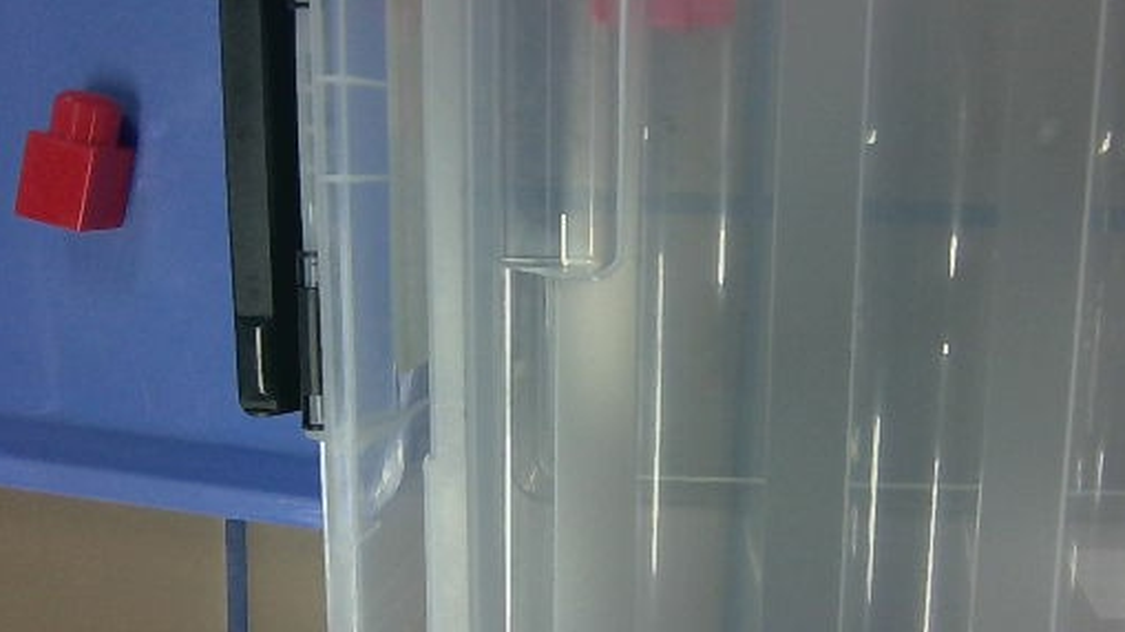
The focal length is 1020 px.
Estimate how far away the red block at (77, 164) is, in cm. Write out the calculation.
Real size ≈ 5.8 cm
Endpoints: (66, 226), (91, 94)
Apparent size = √((91 − 66)² + (226 − 94)²) = 134 px
Depth = focal length × real size / apparent size = 1020 × 5.8 / 134 = 44.1 cm
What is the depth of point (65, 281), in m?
0.475
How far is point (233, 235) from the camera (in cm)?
31.6
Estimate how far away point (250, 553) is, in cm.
49.4
